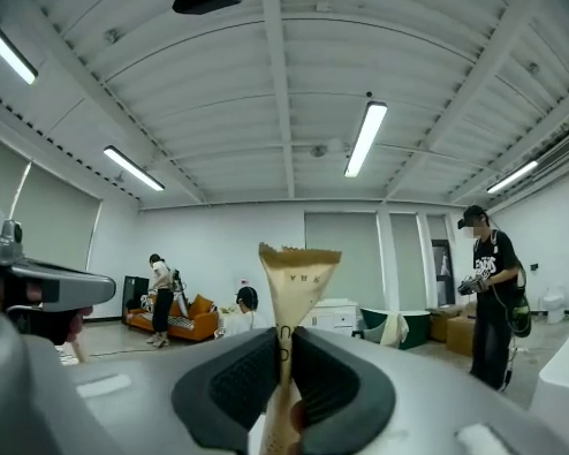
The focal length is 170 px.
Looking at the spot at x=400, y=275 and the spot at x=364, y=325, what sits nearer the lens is the spot at x=364, y=325.
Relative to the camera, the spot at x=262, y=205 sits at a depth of 342 cm.
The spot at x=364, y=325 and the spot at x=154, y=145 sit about 416 cm from each other.
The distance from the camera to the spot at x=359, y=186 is 307 cm.
